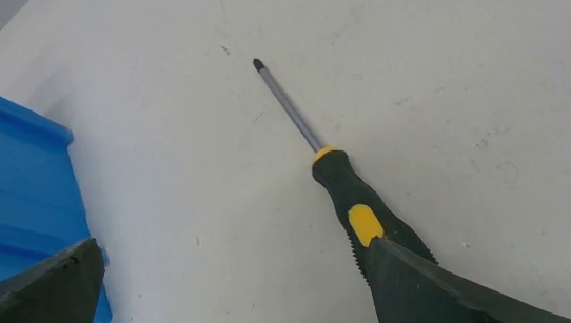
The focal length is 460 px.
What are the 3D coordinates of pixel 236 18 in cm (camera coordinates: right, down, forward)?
(-3.6, -10.3, 33.6)

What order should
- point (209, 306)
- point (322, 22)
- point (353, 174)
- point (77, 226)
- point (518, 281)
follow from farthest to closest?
1. point (77, 226)
2. point (322, 22)
3. point (209, 306)
4. point (353, 174)
5. point (518, 281)

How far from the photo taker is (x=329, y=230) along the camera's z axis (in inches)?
9.53

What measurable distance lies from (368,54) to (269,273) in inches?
5.35

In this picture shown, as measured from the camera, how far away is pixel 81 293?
12.2 centimetres

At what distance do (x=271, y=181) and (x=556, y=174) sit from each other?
14.1 centimetres

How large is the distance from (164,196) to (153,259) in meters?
0.045

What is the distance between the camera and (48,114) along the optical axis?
1.415 feet

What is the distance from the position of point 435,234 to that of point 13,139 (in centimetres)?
30.9

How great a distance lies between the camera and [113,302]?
0.302 meters

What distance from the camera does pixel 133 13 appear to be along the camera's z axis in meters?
0.411

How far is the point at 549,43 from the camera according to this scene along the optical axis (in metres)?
0.222

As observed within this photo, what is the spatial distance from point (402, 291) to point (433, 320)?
0.018 meters

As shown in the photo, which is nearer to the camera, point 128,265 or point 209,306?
point 209,306

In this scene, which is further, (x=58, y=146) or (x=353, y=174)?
(x=58, y=146)

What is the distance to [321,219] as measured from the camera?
0.247m

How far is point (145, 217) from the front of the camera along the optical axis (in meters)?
0.314

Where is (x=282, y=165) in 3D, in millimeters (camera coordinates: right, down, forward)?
(-2, 3, 271)

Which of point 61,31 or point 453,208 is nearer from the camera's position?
point 453,208

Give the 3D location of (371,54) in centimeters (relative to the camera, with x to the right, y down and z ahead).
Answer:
(4.7, -6.0, 26.8)

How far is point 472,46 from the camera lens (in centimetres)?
24.0

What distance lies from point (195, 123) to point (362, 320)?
0.178 meters

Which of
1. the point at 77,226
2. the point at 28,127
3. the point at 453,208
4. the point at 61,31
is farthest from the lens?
the point at 61,31
